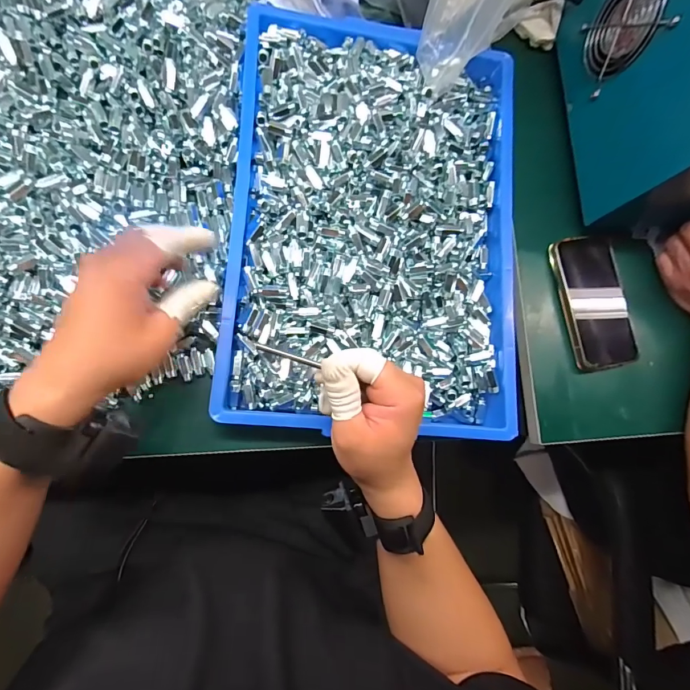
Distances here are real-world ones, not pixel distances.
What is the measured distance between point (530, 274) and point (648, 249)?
165mm

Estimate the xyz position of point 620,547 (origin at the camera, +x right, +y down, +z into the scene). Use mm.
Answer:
(395, 299, 606)

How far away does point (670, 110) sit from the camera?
41.6 centimetres

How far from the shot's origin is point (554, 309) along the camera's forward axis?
19.43 inches

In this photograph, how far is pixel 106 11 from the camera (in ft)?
1.338

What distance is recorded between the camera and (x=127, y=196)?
37.7 centimetres

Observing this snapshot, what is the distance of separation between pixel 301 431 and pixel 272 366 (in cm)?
8.5

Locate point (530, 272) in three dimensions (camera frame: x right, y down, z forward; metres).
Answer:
(0.211, -0.082, 0.496)

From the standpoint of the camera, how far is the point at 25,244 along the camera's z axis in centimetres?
33.6

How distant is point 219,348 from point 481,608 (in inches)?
13.16

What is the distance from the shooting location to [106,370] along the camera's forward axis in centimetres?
24.1

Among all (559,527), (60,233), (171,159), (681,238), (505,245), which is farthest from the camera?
(559,527)

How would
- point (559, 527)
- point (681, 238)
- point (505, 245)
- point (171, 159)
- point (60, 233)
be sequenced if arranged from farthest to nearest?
point (559, 527)
point (681, 238)
point (505, 245)
point (171, 159)
point (60, 233)

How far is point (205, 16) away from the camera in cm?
41.9

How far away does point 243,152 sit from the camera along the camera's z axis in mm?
389

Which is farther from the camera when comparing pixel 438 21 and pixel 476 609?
pixel 438 21

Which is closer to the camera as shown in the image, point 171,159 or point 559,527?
point 171,159

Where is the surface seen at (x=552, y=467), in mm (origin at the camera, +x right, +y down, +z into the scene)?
(388, 238, 789)

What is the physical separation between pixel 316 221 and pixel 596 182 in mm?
326

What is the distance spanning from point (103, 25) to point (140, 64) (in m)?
0.061

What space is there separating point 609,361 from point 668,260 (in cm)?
14.5

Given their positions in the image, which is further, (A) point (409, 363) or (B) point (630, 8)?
(B) point (630, 8)

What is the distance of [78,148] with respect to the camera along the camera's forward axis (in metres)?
0.372
